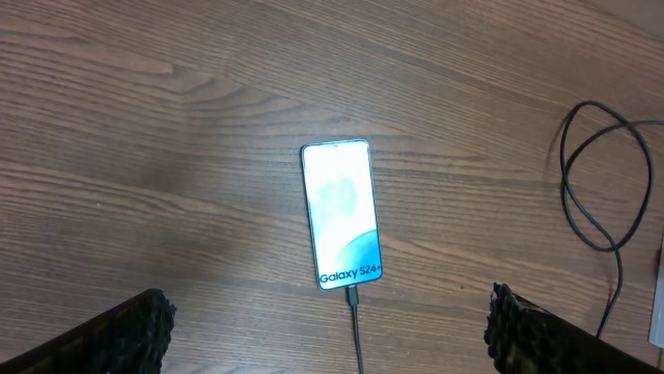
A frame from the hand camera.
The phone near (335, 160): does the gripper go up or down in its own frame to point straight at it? down
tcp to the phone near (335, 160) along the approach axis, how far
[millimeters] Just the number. 267
